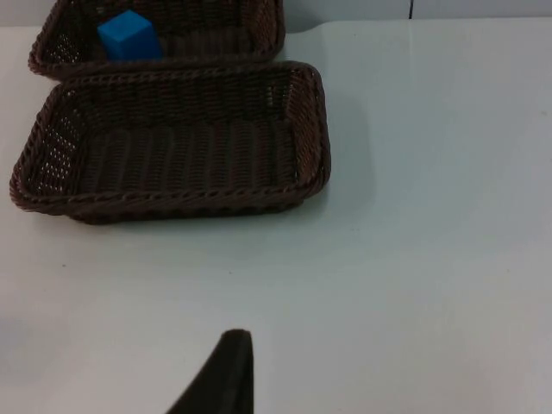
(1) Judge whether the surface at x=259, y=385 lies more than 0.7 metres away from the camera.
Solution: no
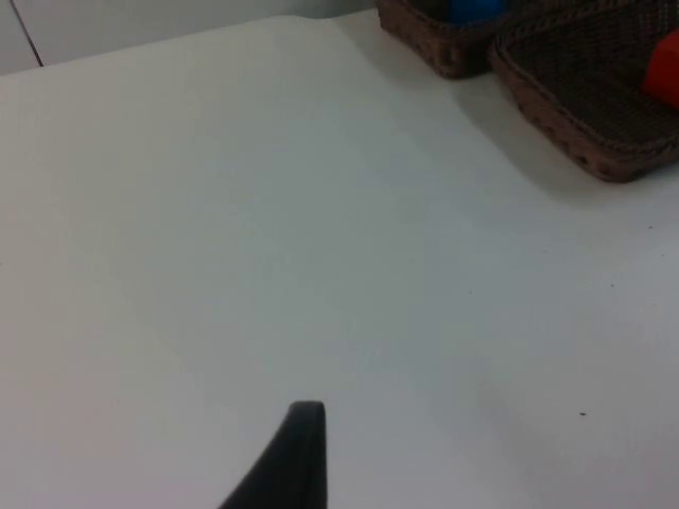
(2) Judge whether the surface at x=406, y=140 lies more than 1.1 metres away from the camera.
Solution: no
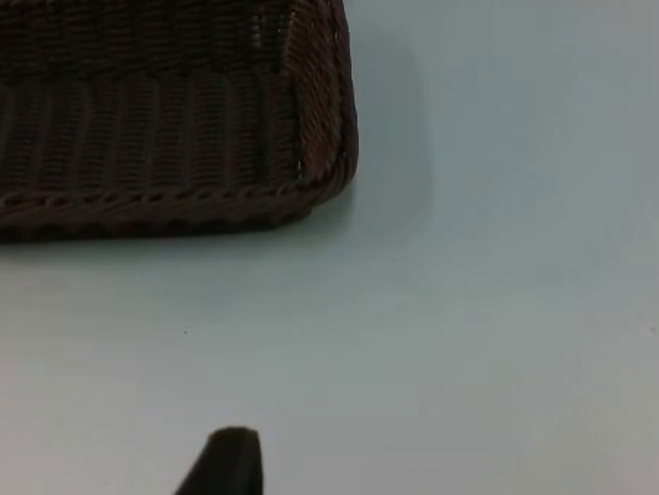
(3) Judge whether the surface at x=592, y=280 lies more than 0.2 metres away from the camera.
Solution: yes
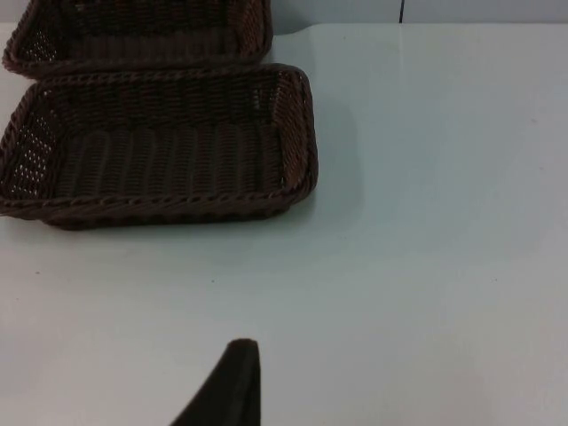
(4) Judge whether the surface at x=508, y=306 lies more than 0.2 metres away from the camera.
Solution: yes
